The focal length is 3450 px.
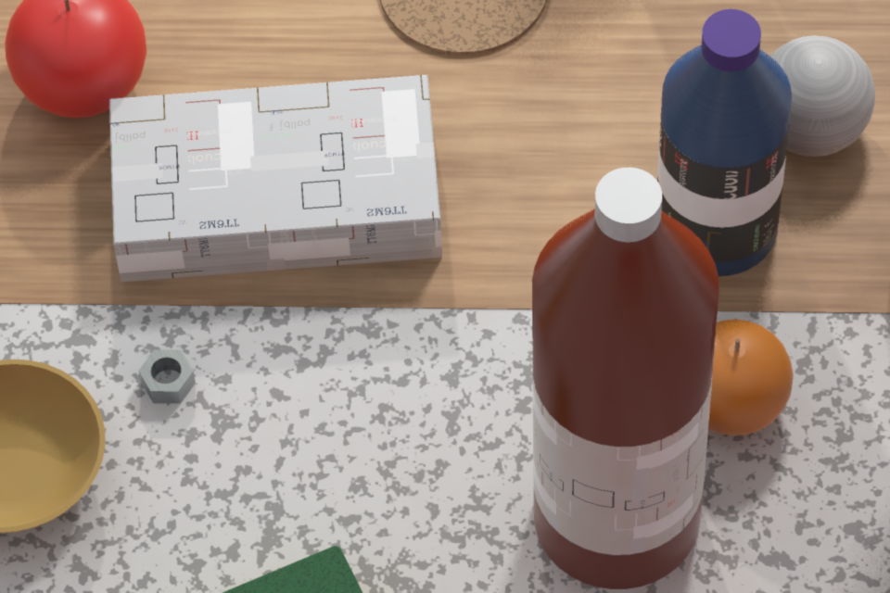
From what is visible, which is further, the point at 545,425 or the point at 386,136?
the point at 386,136

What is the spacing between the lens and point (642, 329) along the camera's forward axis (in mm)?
1589

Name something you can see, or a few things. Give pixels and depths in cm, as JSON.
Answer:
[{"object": "ball", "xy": [825, 94], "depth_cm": 188.0}, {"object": "bottle", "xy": [726, 142], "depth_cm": 178.3}]

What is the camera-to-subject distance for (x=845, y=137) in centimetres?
189.5

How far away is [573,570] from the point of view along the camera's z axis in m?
1.79

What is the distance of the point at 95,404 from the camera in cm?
183.1

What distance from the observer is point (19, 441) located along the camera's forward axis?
1.85 meters

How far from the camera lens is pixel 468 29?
1979 mm

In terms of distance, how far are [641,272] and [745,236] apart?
0.30 metres

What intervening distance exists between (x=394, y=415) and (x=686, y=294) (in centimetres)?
30.3

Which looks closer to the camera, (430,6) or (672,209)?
(672,209)

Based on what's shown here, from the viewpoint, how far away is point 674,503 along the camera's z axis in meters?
1.73

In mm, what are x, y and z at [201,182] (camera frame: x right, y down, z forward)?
(-133, -62, 1885)

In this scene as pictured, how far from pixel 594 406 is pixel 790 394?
8.58 inches

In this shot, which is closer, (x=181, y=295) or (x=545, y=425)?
(x=545, y=425)

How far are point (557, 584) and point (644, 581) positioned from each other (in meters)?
0.05

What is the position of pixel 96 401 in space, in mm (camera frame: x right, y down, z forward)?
(-188, 57, 1864)

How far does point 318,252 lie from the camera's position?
1.89 metres
